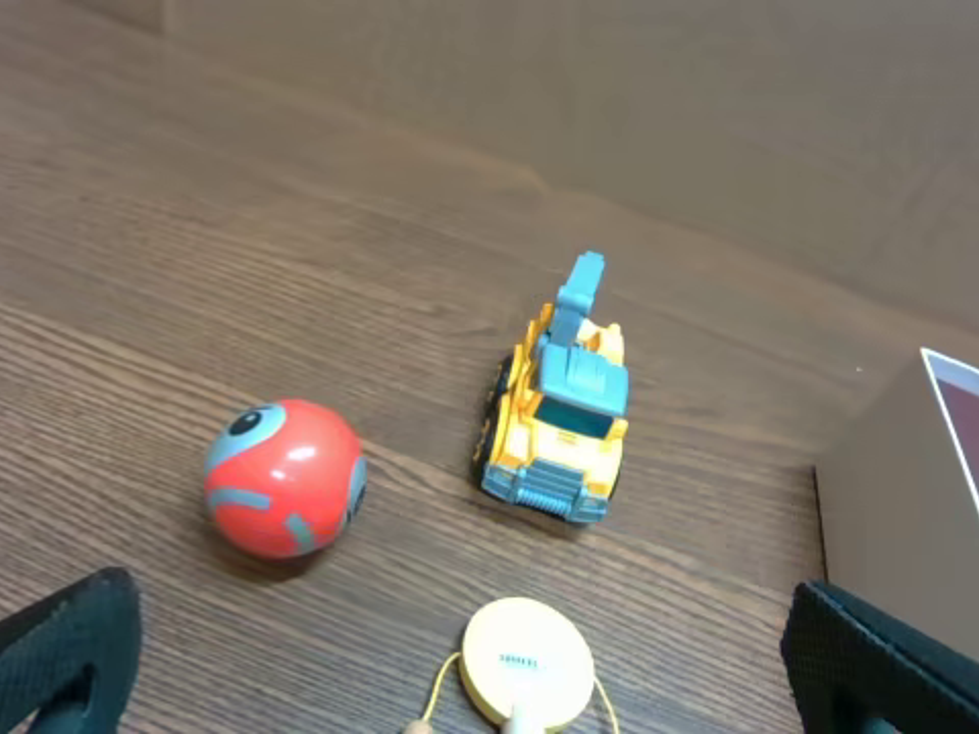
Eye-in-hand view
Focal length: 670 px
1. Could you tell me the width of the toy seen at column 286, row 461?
Something like 0.054 m.
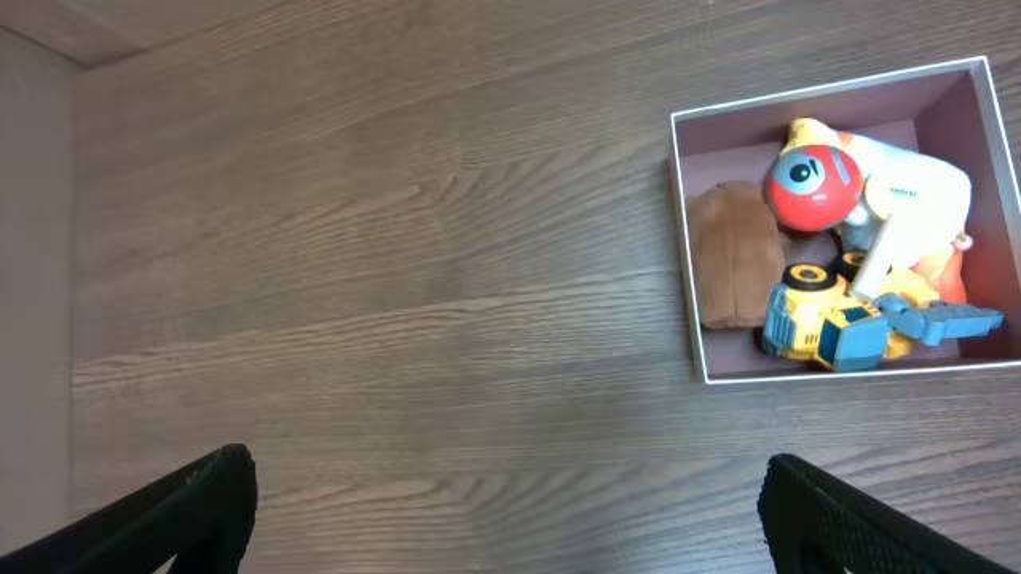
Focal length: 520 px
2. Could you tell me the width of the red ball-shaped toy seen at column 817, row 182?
Something like 0.058 m.
